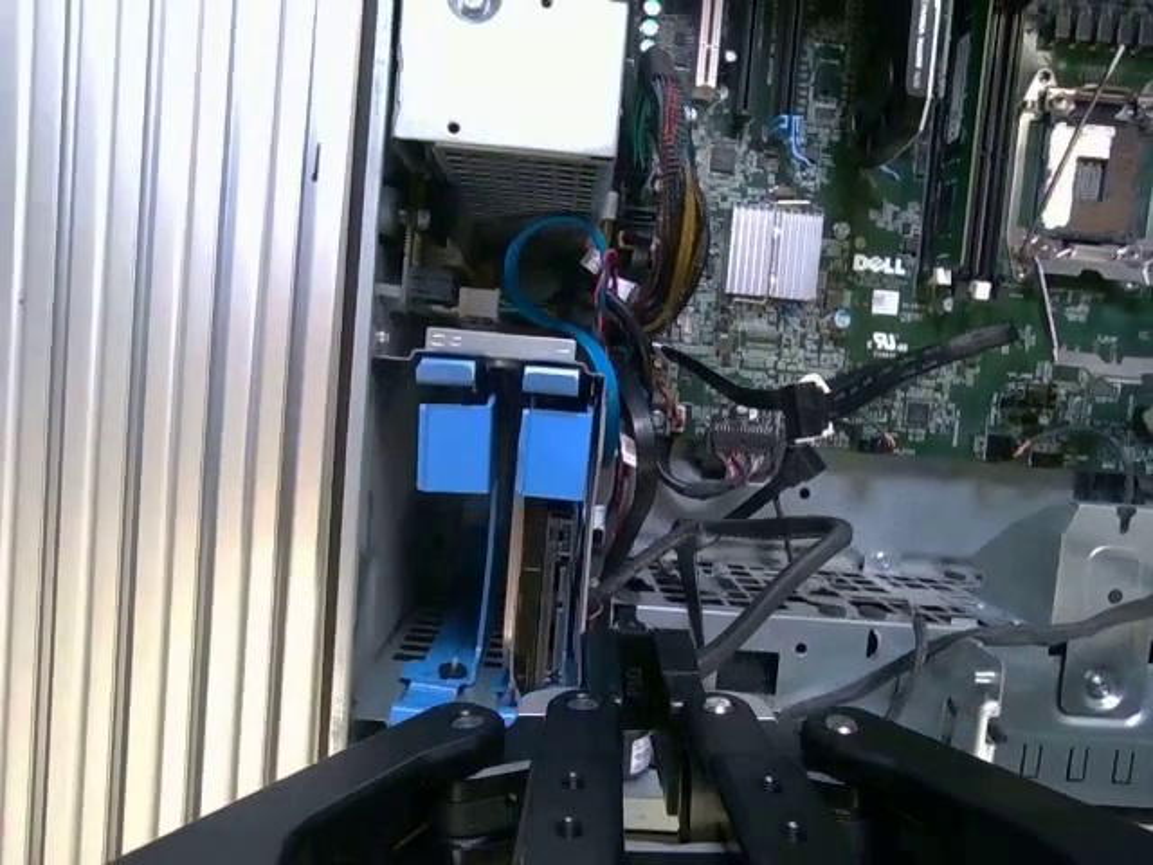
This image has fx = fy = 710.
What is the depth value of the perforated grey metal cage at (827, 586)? 0.327 meters
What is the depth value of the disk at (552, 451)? 0.211 meters
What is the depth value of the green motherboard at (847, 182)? 0.342 meters
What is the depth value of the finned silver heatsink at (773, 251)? 0.336 meters
